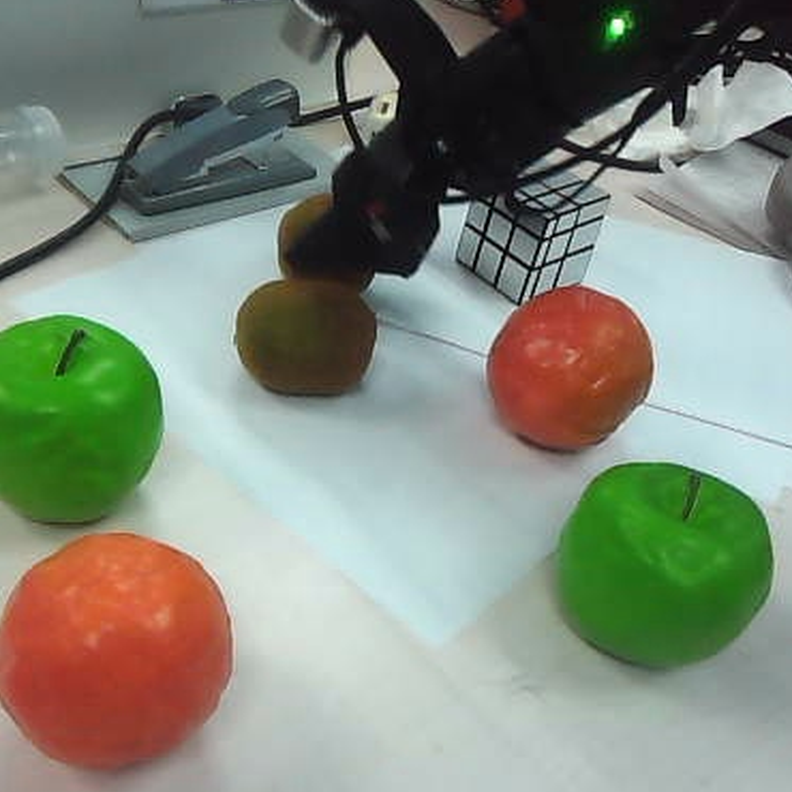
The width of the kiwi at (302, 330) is 6.9 cm.
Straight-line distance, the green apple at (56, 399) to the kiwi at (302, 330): 14.1 cm.
